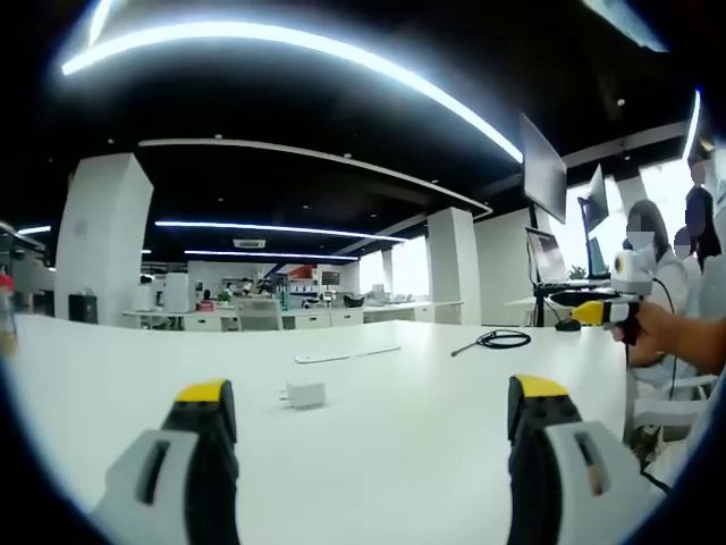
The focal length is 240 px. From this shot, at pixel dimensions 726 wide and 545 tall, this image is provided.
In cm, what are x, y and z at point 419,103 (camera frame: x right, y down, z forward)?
(56.1, -186.7, 214.3)

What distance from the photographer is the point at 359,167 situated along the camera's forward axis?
340.4 centimetres

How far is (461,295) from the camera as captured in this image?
14.215ft

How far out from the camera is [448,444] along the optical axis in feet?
0.591

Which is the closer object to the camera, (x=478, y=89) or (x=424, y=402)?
(x=424, y=402)

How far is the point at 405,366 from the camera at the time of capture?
48.1 cm

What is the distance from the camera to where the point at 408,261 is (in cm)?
621.9

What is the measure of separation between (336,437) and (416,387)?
178 millimetres

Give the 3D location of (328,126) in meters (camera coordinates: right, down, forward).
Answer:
(-0.483, -1.732, 2.453)

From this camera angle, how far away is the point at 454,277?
449.8 cm

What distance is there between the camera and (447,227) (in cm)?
472.5

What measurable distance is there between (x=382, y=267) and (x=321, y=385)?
6021 millimetres

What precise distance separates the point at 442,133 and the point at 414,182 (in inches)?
45.25

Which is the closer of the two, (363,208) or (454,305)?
(454,305)

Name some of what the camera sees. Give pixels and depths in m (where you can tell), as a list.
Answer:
- small white charger adapter (304, 394): 0.287 m
- thin white strip (347, 353): 0.621 m
- black Type-C cable (490, 341)

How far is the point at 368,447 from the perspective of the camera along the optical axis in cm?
19.0

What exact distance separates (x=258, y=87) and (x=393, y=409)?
2.671m

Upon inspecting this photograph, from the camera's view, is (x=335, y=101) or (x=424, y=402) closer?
(x=424, y=402)
